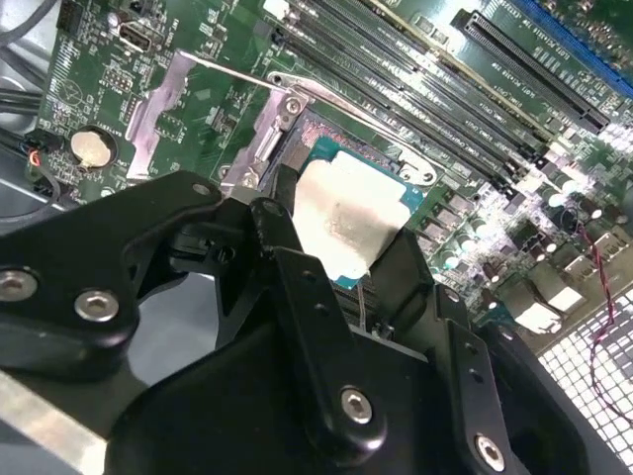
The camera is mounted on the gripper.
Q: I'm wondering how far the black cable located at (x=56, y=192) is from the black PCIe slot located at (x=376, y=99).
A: 178 millimetres.
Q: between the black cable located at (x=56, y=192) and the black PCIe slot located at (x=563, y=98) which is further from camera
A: The black cable.
